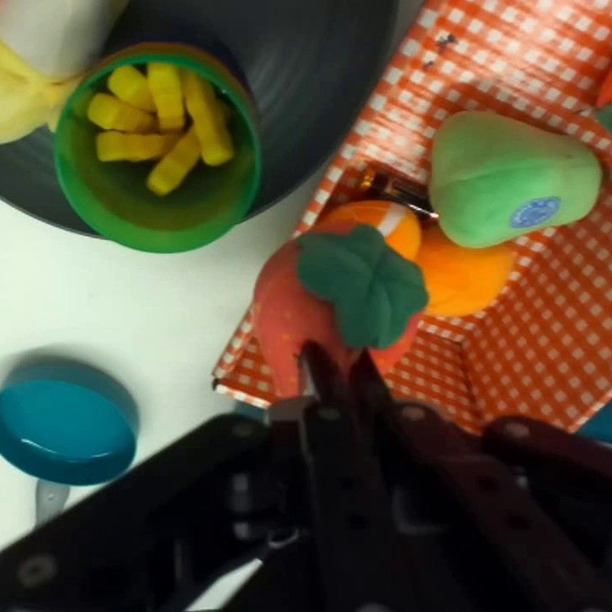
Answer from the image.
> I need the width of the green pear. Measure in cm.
5.5 cm
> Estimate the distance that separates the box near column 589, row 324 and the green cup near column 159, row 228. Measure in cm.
Roughly 22.7 cm in a straight line.
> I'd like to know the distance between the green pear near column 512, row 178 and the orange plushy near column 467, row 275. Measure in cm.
~6.5 cm
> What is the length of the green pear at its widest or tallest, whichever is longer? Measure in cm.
I'd guess 8.0 cm.
